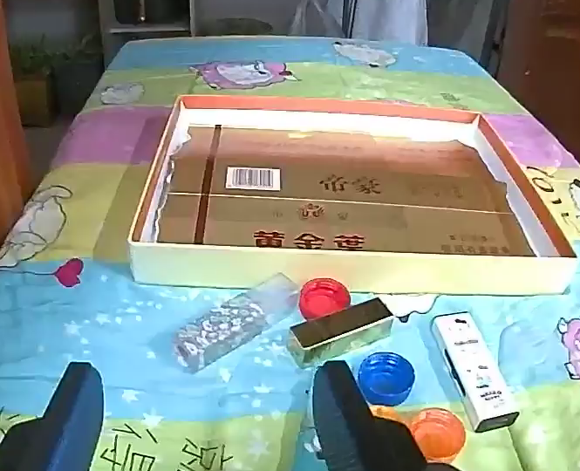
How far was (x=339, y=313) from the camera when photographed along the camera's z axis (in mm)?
303

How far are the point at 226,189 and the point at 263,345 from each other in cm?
15.2

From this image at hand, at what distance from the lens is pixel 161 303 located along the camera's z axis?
1.037ft

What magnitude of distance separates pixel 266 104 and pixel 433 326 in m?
0.277

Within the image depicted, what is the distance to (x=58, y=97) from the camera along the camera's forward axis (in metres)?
1.882

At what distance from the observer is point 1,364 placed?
0.262 metres

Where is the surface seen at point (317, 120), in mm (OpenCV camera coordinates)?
(28, -109, 505)

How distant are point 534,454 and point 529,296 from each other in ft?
0.415

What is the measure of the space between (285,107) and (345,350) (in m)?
0.276

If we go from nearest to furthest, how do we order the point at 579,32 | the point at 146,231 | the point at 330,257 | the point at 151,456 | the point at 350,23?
1. the point at 151,456
2. the point at 330,257
3. the point at 146,231
4. the point at 579,32
5. the point at 350,23

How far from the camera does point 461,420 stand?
10.44 inches

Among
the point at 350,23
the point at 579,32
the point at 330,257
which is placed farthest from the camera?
the point at 350,23

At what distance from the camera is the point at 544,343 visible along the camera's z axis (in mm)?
311

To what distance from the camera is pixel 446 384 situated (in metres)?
0.284

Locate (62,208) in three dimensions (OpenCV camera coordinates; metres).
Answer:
(-0.172, -0.020, 0.381)

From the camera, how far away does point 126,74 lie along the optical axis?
0.630 metres

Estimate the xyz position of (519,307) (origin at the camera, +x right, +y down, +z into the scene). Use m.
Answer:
(0.155, 0.047, 0.334)

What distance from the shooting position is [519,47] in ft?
3.828

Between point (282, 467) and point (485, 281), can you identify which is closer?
point (282, 467)

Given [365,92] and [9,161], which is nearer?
[9,161]

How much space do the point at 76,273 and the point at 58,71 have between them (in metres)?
1.793

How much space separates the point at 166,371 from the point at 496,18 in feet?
4.508

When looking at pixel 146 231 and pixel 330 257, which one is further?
pixel 146 231
